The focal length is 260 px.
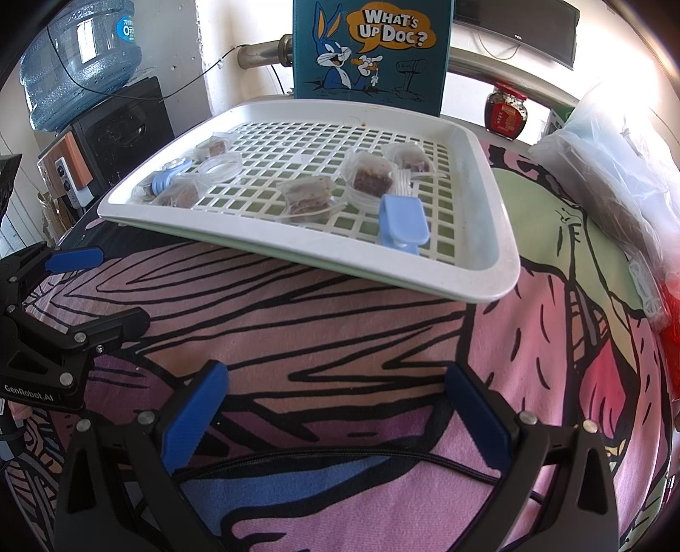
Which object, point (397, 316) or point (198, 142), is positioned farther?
point (198, 142)

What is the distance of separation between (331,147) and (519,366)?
0.234m

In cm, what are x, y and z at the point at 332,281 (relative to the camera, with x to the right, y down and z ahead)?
(-0.3, -0.3, 14.3)

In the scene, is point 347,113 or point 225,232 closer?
point 225,232

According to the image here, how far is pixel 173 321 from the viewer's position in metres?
0.127

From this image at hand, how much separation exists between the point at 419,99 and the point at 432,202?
0.944ft

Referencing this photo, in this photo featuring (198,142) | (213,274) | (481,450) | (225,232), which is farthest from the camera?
(198,142)

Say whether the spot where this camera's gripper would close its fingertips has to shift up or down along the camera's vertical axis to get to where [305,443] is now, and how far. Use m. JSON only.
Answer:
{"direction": "down", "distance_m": 0.028}

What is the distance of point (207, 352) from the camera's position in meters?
0.117

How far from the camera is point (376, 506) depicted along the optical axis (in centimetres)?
7.6

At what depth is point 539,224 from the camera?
18.1cm

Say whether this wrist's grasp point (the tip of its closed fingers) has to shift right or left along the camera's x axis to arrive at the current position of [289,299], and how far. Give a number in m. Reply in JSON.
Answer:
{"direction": "left", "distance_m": 0.026}

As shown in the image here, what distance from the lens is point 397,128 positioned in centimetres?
25.4

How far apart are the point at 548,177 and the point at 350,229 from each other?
12.56 inches

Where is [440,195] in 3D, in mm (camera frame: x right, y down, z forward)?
(77, -68, 177)

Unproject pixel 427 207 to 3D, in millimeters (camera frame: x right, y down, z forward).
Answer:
(63, -55, 167)

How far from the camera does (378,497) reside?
7.9 centimetres

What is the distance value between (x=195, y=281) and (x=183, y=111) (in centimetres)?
49.7

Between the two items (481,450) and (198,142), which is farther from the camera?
(198,142)

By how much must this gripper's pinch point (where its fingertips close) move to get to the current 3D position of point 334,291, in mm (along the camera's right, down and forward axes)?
(-3, -34, 10)

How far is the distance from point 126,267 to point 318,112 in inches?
10.57

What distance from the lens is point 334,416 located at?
0.332ft

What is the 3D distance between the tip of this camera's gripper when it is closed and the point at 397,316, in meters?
0.036

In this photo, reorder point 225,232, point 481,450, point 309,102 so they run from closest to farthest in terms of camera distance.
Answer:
point 481,450, point 225,232, point 309,102

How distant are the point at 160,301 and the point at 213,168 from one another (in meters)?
0.137

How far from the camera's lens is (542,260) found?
155 mm

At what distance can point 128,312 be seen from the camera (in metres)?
0.108
